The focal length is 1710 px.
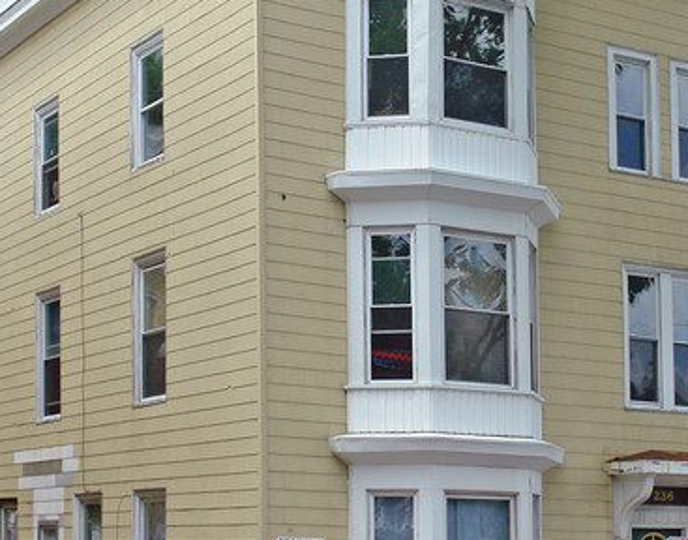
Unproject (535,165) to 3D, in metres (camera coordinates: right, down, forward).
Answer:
(2.28, -1.24, 20.30)

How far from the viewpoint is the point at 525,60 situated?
20233 millimetres

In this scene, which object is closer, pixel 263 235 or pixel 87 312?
pixel 263 235

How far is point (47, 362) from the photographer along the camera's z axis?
2465cm

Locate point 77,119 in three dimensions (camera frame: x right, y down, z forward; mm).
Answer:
(-3691, -2095, 23924)

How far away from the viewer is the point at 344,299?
19.3m

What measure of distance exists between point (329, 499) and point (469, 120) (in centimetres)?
466

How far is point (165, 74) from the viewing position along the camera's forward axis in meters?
21.5

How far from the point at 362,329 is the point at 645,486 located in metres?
4.19

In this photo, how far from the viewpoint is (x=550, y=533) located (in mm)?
20189

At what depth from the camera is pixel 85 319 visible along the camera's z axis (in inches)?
918

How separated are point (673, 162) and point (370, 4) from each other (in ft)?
16.5

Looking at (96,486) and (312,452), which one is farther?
(96,486)

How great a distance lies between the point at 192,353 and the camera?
66.8 ft

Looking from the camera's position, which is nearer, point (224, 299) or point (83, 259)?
point (224, 299)

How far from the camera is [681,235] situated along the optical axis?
2209 centimetres

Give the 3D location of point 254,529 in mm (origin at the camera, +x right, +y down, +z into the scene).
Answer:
(-975, 2823, 18611)

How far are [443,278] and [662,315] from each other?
13.0 ft

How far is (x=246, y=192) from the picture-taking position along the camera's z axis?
63.1 ft

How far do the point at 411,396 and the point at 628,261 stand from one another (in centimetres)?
422

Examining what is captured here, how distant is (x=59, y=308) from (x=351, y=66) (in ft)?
22.9
